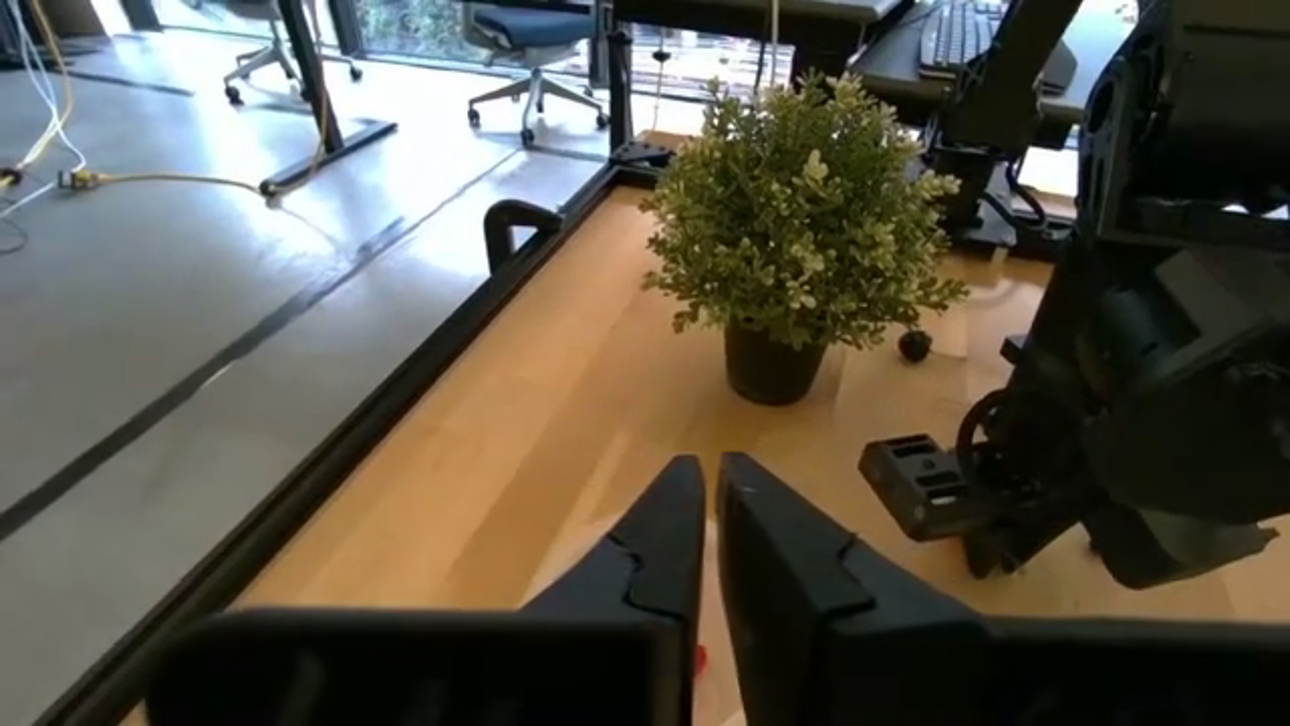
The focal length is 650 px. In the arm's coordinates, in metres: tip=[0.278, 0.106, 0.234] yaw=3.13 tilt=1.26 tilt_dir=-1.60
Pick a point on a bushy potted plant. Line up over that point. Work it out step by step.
Bushy potted plant: pixel (799, 243)
Where the gripper would land: below the image
Offset right in the image ≈ 0.069 m
Offset up in the image ≈ 0.232 m
Image right, in the arm's axes = (cos(yaw), sin(yaw)) = (cos(3.13), sin(3.13)) = (-1.000, 0.012)
Image up, in the arm's axes = (-sin(yaw), cos(yaw)) = (-0.012, -1.000)
Move = offset right × image right + offset up × image up = 0.069 × (-1.000, 0.012) + 0.232 × (-0.012, -1.000) = (-0.072, -0.231) m
Target = tip + move = (0.278, 0.106) + (-0.072, -0.231) = (0.206, -0.125) m
Distance to move = √((-0.072)² + (-0.231)²) = 0.242 m
Lined up already (within 0.02 m)? 0.242 ≥ 0.02, so no
